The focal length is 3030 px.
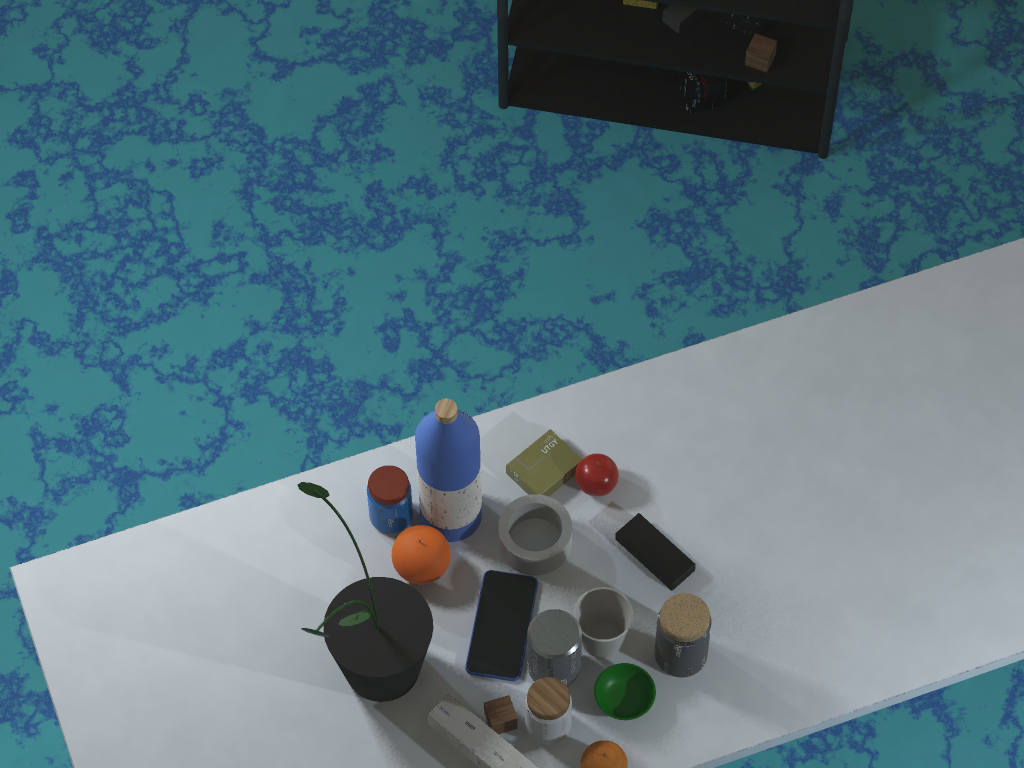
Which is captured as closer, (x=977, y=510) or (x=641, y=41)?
(x=977, y=510)

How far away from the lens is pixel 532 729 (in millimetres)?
4111

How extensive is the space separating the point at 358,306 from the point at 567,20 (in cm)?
62.9

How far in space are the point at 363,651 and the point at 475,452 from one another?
0.308 m

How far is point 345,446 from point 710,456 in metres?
0.993

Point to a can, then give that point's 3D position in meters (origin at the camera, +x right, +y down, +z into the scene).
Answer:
[554, 646], at (0.057, 0.354, 4.092)

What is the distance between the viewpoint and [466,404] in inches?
205.18

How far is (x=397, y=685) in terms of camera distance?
410.8 cm

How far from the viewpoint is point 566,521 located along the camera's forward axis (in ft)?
13.958

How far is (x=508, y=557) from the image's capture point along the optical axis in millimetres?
4254

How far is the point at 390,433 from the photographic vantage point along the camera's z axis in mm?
5184

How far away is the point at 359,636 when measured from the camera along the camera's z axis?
407.5 centimetres

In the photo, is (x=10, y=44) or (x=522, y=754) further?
(x=10, y=44)

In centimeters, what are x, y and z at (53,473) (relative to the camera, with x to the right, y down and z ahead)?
(-77.9, 15.2, 514.9)

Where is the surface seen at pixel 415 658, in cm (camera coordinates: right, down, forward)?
(-12.9, 36.8, 405.8)

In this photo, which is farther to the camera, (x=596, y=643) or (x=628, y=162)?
(x=628, y=162)

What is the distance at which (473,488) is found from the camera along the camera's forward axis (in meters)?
4.185

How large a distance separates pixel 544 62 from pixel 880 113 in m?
0.619
